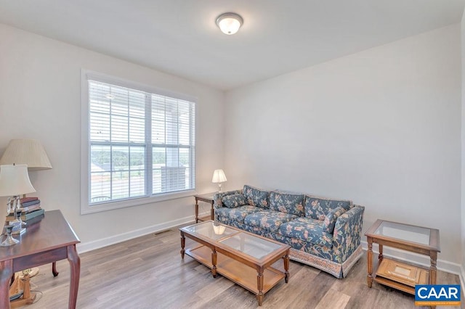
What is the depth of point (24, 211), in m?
2.15
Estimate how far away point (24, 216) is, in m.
2.07
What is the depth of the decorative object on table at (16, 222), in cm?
175.9
